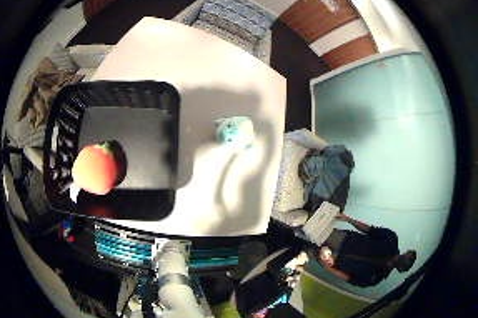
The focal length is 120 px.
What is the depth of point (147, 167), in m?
0.319
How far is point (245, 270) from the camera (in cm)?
127.7
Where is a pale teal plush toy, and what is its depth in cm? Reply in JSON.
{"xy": [234, 134], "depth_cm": 35.1}
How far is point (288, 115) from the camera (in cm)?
180.6
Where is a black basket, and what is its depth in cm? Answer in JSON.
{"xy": [139, 110], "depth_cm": 30.9}
